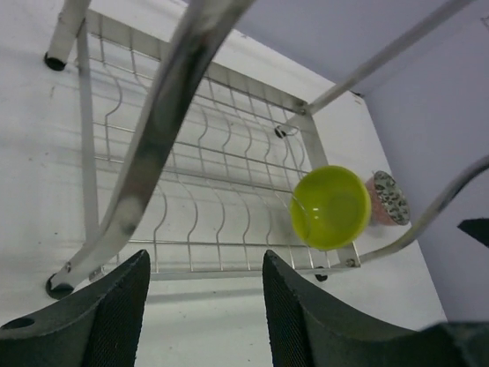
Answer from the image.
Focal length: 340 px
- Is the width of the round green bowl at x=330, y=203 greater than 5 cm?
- Yes.
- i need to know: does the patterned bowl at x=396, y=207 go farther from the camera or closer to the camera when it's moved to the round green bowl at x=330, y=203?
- Closer.
